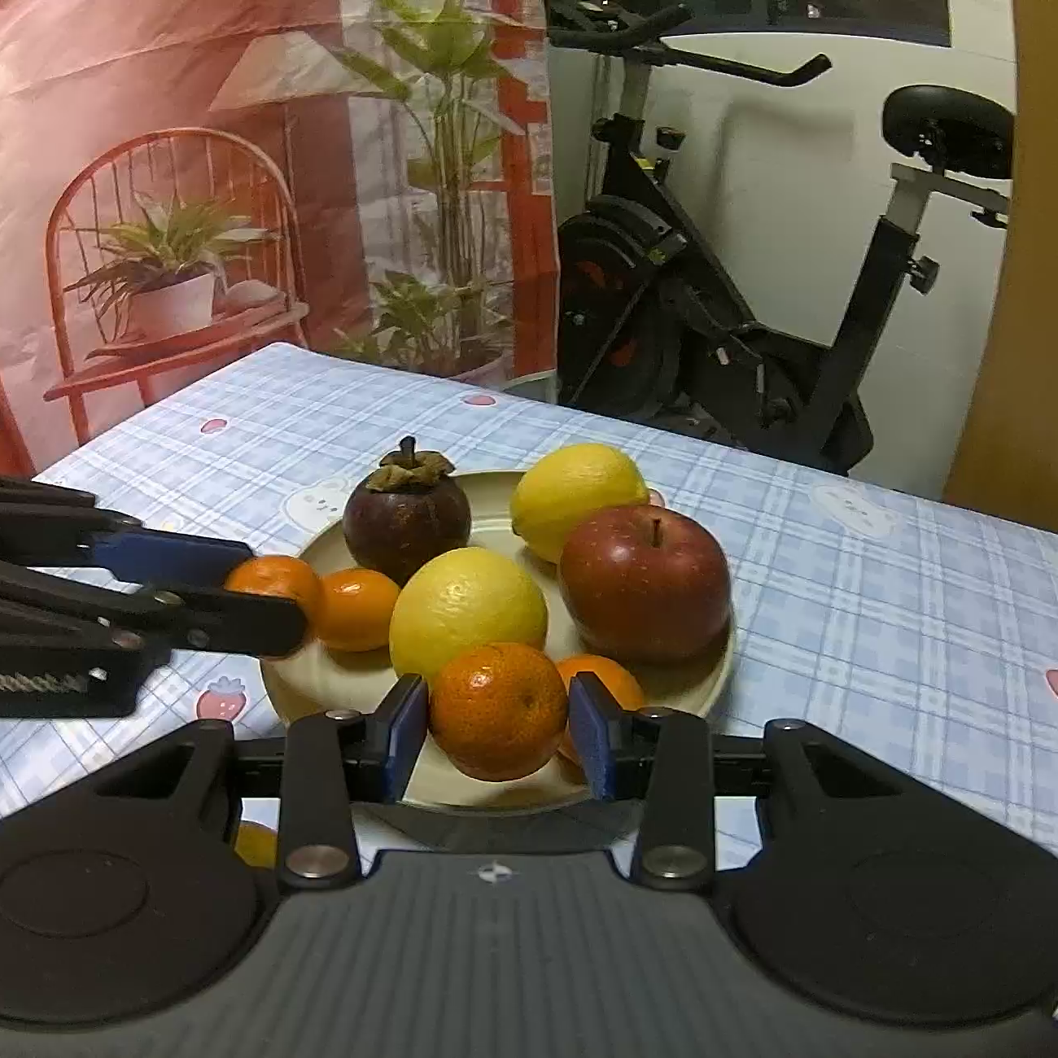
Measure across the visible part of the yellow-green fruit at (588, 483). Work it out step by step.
True size ~ 6.2 cm
Opposite edges: (515, 532), (629, 457)
Size in pixels = sqrt((629 - 515)**2 + (532 - 457)**2) = 136 px
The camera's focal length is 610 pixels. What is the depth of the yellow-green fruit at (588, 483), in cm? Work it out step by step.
Distance from the camera = focal length * true size / size in pixels = 610 * 6.2 / 136 = 27.8 cm
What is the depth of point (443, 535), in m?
0.266
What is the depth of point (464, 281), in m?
1.048
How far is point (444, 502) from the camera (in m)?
0.266
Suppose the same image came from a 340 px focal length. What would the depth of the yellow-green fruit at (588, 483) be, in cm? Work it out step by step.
Distance from the camera = focal length * true size / size in pixels = 340 * 6.2 / 136 = 15.5 cm
